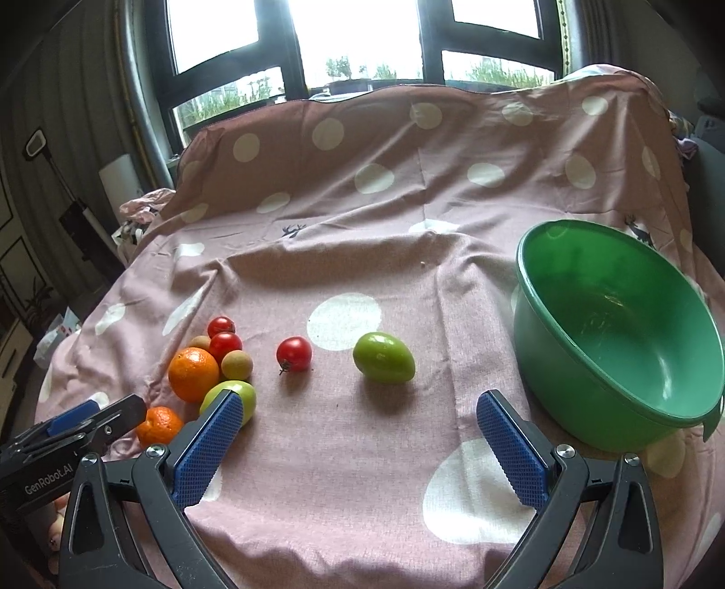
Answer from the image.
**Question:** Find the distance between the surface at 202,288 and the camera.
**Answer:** Roughly 27.1 centimetres from the viewpoint.

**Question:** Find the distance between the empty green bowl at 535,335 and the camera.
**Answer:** Roughly 13.4 centimetres from the viewpoint.

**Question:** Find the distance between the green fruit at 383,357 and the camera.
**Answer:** Roughly 18.4 centimetres from the viewpoint.

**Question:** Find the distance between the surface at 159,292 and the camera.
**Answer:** Roughly 32.8 centimetres from the viewpoint.

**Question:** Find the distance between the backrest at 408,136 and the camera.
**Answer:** Roughly 44.8 centimetres from the viewpoint.

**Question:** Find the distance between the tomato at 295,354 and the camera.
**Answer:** Roughly 20.5 centimetres from the viewpoint.

